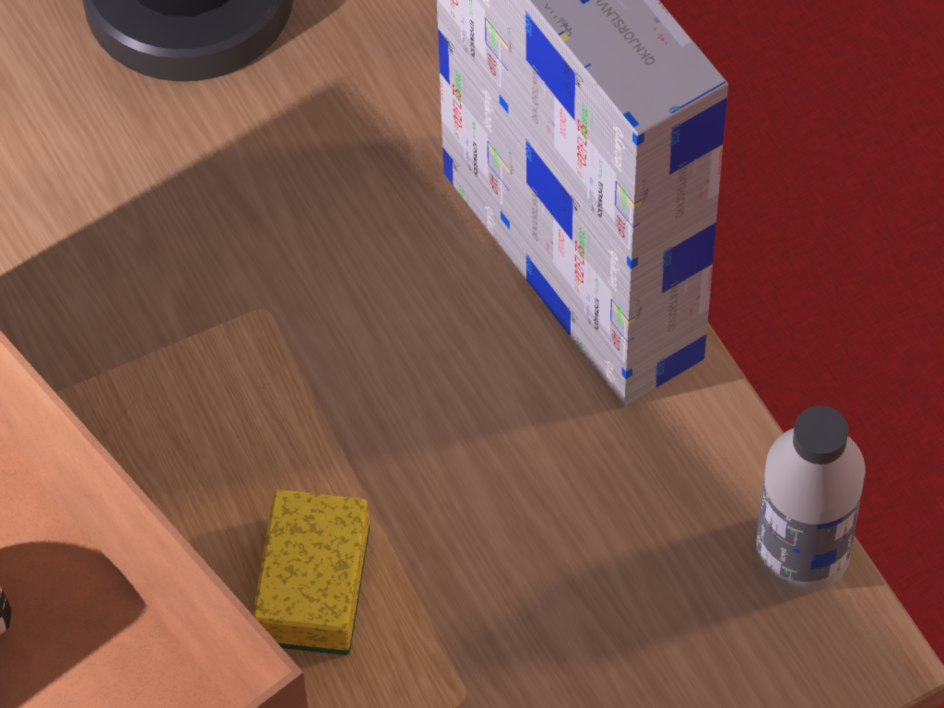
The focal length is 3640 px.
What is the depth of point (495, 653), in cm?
211.7
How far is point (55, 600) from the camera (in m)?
2.134
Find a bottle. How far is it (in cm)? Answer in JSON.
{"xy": [810, 502], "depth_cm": 203.7}
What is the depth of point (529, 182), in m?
2.132
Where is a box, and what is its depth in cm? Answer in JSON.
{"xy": [592, 168], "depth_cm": 201.8}
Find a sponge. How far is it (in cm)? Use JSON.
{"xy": [312, 571], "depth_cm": 210.3}
